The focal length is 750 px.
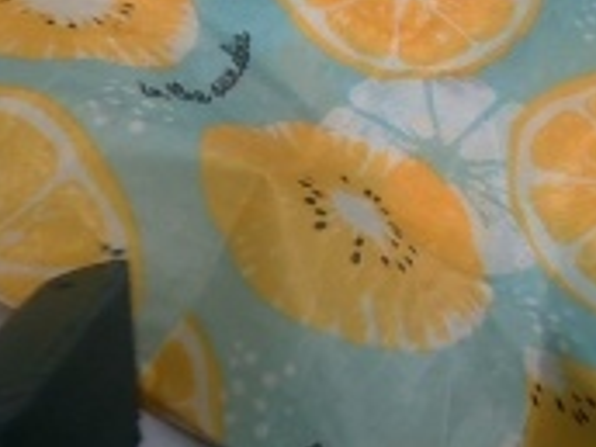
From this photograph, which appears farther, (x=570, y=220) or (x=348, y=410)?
(x=570, y=220)

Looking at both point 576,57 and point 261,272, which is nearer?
point 261,272

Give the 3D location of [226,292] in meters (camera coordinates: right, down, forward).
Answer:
(-0.010, 0.009, 0.102)

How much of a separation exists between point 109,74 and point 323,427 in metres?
0.063

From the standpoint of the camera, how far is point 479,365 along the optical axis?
0.100 m

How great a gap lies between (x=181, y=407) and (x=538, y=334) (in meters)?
0.050

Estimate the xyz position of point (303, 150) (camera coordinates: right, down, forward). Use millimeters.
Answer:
(1, -11, 118)

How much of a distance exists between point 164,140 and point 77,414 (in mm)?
48

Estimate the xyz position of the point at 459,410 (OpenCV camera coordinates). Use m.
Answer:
(0.021, 0.025, 0.098)

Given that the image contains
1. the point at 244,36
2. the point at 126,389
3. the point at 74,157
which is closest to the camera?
the point at 126,389

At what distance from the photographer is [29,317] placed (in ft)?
0.252

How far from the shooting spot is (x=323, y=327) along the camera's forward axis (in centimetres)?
9.9

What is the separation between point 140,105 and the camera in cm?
11.3

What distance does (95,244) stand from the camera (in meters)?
0.103

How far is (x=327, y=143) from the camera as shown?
4.81 inches

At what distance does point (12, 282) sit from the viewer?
0.103m

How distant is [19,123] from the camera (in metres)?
0.108

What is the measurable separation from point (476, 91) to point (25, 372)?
3.72 inches

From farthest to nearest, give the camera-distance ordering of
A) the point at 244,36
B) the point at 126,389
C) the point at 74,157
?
the point at 244,36 → the point at 74,157 → the point at 126,389

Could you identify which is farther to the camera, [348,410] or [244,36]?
[244,36]

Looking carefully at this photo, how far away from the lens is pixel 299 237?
0.335 ft

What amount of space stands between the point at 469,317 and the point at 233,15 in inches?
2.74

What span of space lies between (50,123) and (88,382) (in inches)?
1.91
